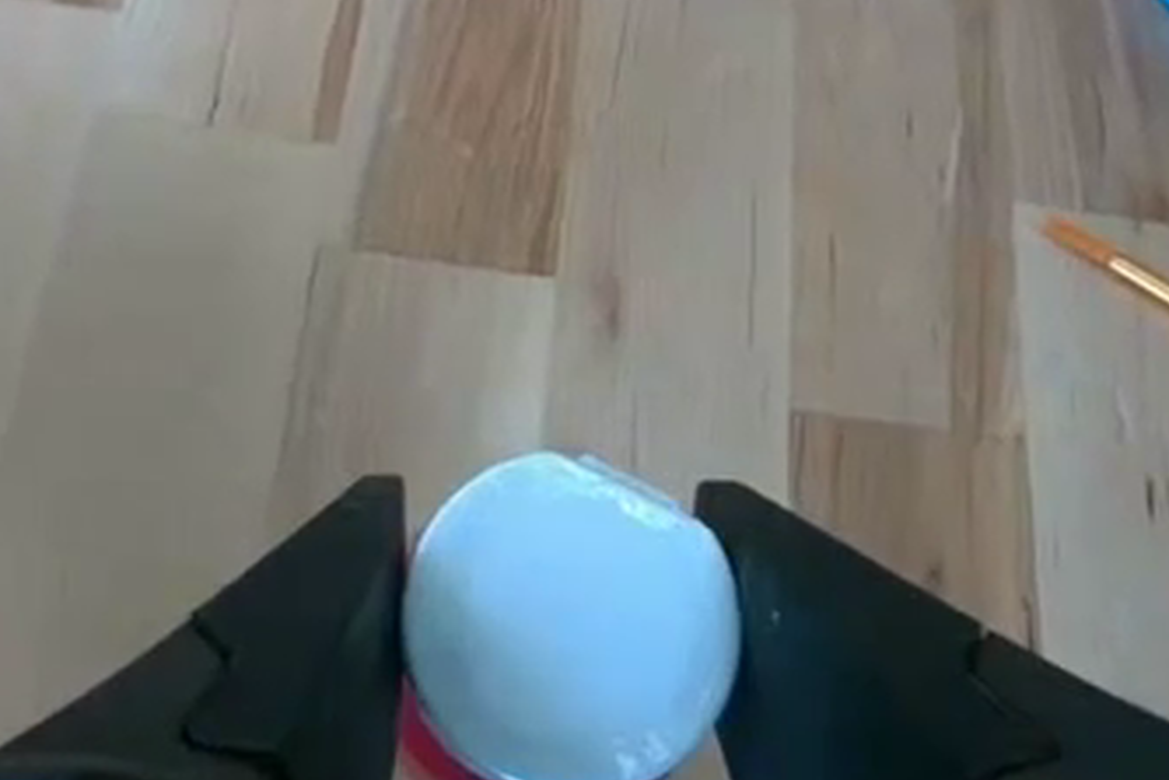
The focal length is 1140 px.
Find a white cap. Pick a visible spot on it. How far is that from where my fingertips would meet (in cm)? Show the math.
Where the fingertips would meet: pixel (557, 553), depth ≈ 11.0 cm
White cap: pixel (572, 603), depth ≈ 8.6 cm
Forward = object depth − fingertip depth = 8.6 − 11.0 = -2.4 cm
Right of the fingertips ≈ -0.1 cm
Down from the fingertips ≈ 0.0 cm
Straight-line distance = √(forward² + right² + down²) = √((-2.4)² + (-0.1)² + 0.0²) = 2.4 cm
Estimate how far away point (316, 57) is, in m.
0.223
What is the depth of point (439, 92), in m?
0.222
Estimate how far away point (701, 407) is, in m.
0.202
